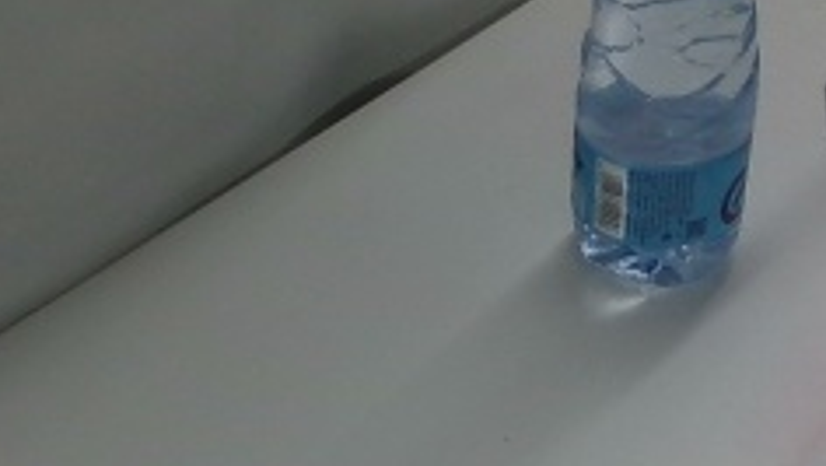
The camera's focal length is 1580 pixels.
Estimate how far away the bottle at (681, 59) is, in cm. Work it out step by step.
Real size ~ 6.0 cm
Edges: (581, 47), (758, 69)
Size in the image = sqrt((758 - 581)**2 + (69 - 47)**2) = 178 px
Distance from the camera = focal length * real size / size in the image = 1580 * 6.0 / 178 = 53.3 cm
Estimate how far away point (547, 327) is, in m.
0.579
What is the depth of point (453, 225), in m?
0.623
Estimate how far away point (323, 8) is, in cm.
65.8
